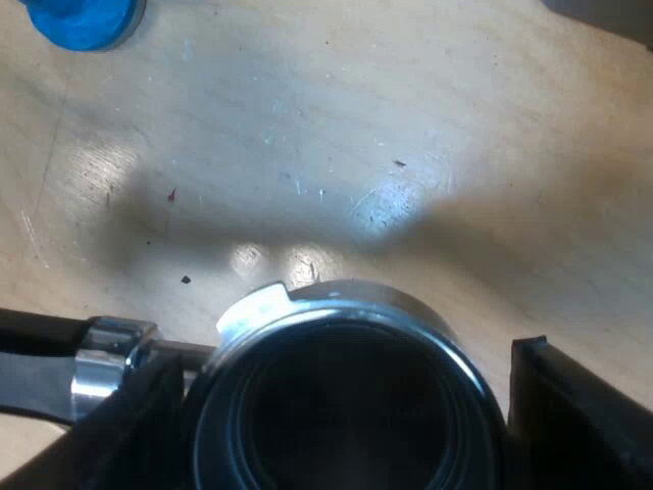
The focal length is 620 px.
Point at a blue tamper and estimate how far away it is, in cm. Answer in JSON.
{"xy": [76, 25], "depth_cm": 24.4}
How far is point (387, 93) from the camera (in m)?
0.234
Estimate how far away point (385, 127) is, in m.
0.236
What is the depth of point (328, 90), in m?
0.240
